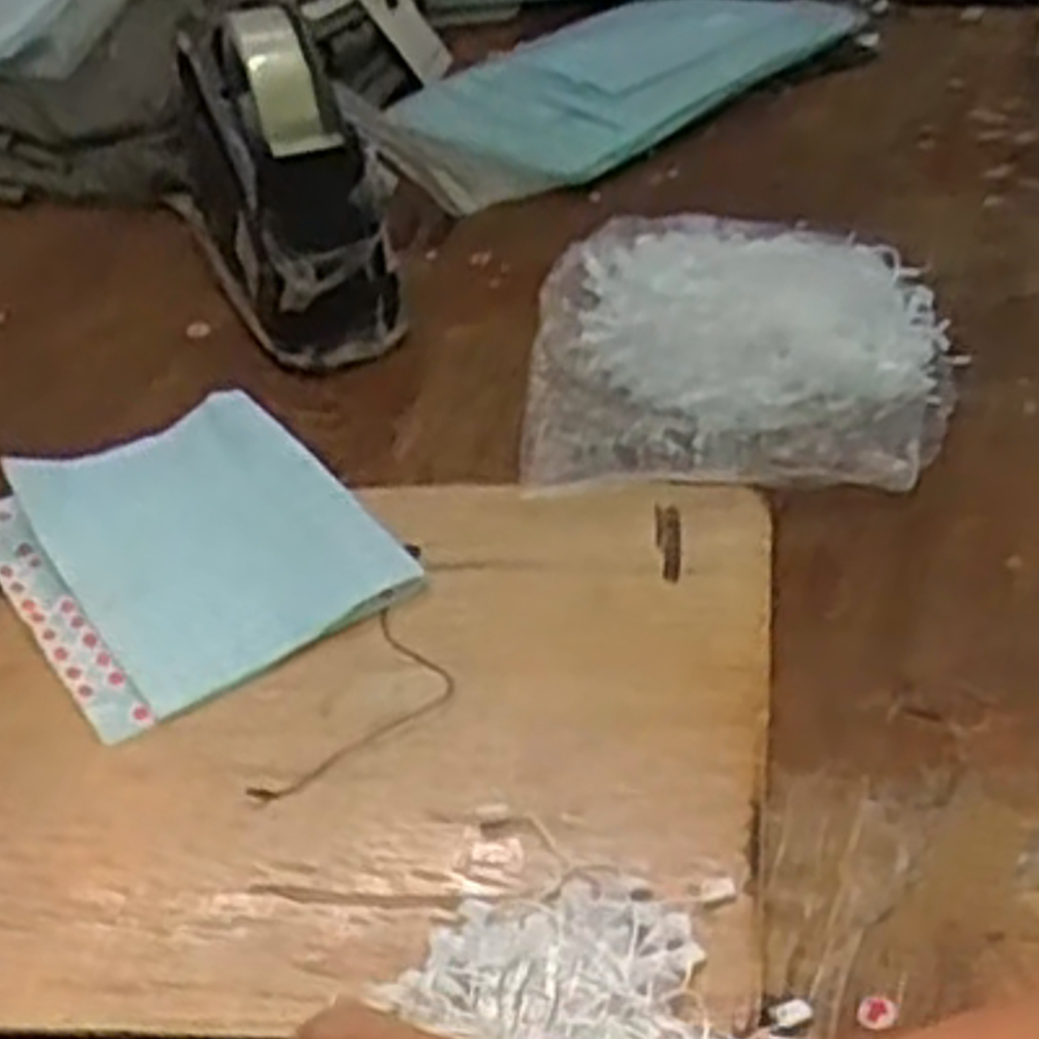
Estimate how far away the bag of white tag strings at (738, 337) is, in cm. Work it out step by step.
Edges: (531, 348), (951, 354)
Real size ≈ 17.6 cm
Apparent size = √((951 − 531)² + (354 − 348)²) = 420 px
Focal length ≈ 1540 px
Distance from the camera = focal length × real size / apparent size = 1540 × 17.6 / 420 = 64.5 cm
